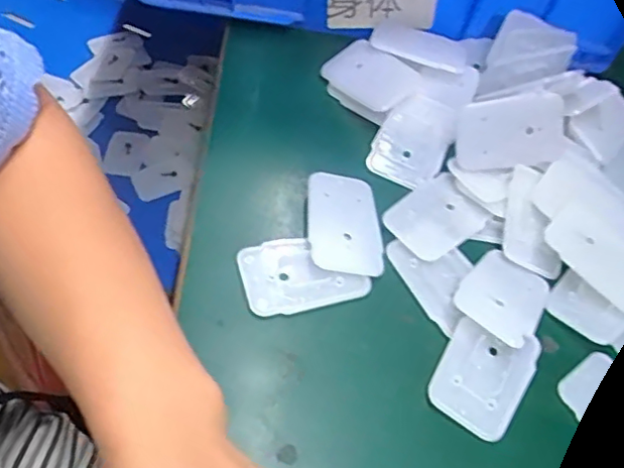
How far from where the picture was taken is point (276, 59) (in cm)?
45.0

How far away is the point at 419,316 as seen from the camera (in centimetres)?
33.3

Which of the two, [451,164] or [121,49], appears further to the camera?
[121,49]

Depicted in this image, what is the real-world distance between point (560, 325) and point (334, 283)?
0.13 m

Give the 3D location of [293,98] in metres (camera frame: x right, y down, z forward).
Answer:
(-0.013, -0.099, 0.441)

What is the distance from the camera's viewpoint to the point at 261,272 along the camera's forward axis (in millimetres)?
332

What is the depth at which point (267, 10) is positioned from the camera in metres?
0.45

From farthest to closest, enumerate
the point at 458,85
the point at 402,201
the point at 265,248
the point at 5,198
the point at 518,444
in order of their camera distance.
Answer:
the point at 458,85 > the point at 402,201 > the point at 265,248 > the point at 518,444 > the point at 5,198

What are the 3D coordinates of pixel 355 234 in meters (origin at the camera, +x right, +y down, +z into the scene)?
(0.025, 0.000, 0.353)

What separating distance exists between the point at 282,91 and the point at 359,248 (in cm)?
15.5

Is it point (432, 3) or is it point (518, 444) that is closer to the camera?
point (518, 444)

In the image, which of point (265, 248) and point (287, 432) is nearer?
point (287, 432)

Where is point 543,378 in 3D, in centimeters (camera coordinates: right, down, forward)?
(12.5, 7.8, 32.7)

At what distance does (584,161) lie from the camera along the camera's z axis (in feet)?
1.31

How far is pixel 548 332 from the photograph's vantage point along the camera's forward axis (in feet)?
1.13

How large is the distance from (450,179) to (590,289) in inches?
4.21

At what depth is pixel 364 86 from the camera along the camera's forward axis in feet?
1.38

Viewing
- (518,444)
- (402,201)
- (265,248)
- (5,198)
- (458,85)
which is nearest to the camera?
(5,198)

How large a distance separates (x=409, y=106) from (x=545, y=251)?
0.433ft

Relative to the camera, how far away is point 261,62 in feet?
1.48

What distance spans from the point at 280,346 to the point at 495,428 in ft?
0.37

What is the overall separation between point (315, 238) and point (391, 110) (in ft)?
0.39

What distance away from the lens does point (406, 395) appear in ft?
1.00
